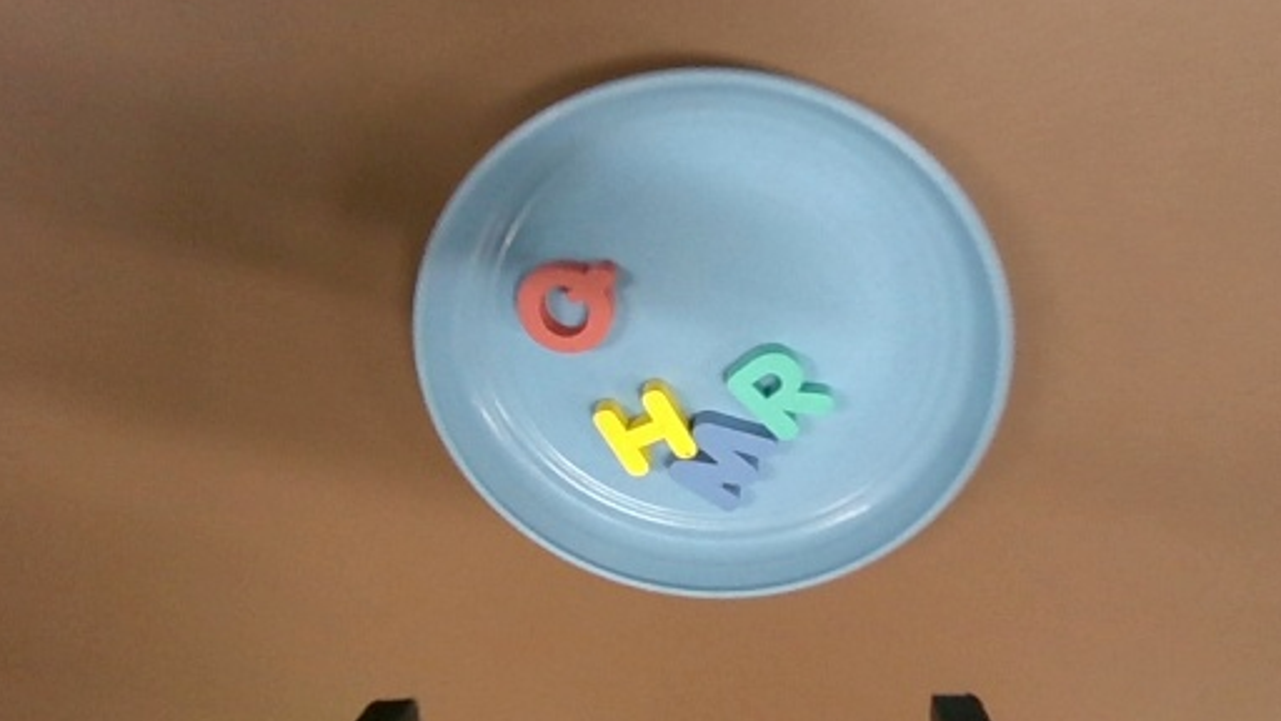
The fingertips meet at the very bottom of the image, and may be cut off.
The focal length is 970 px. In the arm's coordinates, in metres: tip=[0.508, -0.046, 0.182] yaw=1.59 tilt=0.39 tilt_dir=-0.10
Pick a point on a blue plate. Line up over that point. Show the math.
Blue plate: pixel (761, 211)
Spot straight below the gripper: (730, 276)
Error right in the picture ≈ 0.010 m
Error up in the picture ≈ 0.024 m
Picture right, in the arm's axes = (cos(yaw), sin(yaw)) = (cos(1.59), sin(1.59)) = (-0.019, 1.000)
Picture up, in the arm's axes = (-sin(yaw), cos(yaw)) = (-1.000, -0.019)
Move = error right · picture right + error up · picture up = 0.010 · (-0.019, 1.000) + 0.024 · (-1.000, -0.019) = (-0.024, 0.010) m
Target = tip + move = (0.508, -0.046) + (-0.024, 0.010) = (0.484, -0.036) m
Distance to move = √((-0.024)² + 0.010²) = 0.026 m
Already lined up (within 0.02 m)? 0.026 ≥ 0.02, so no
